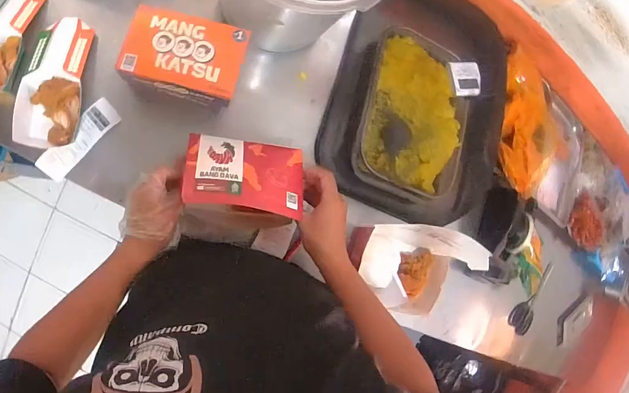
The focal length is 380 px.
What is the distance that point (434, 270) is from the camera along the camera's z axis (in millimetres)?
711

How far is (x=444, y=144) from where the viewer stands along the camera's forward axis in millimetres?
688

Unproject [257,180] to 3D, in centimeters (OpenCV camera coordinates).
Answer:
(-7.9, -2.3, 52.5)

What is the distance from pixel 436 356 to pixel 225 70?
57.25 inches

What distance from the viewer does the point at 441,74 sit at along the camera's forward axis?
0.69 meters

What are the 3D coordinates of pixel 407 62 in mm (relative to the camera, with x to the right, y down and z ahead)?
(188, -248, 679)

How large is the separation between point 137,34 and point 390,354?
0.56 metres

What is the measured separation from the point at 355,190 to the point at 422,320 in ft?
1.04

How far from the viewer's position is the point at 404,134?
0.70 metres

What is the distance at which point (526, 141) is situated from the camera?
2.452 ft

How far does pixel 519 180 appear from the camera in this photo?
0.71 meters

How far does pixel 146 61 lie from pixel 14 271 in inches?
53.93

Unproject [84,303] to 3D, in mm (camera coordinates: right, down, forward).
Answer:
(-277, 139, 393)

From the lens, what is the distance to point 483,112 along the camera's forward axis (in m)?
0.71

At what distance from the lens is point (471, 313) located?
2.609 feet

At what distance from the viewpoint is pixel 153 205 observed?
46.1 cm

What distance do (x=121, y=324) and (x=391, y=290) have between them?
18.56 inches
